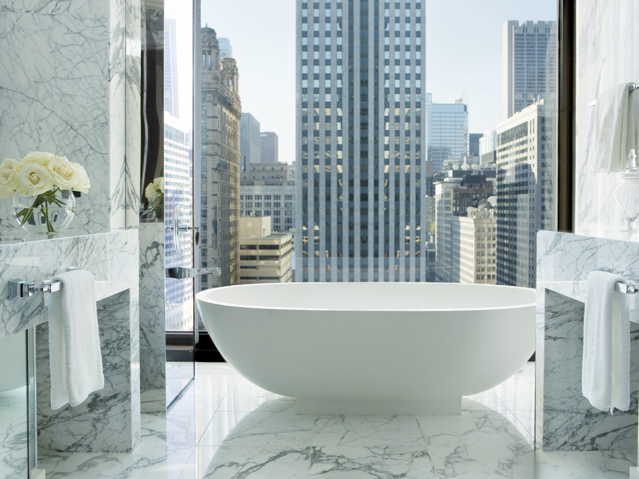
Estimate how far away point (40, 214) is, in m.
1.928
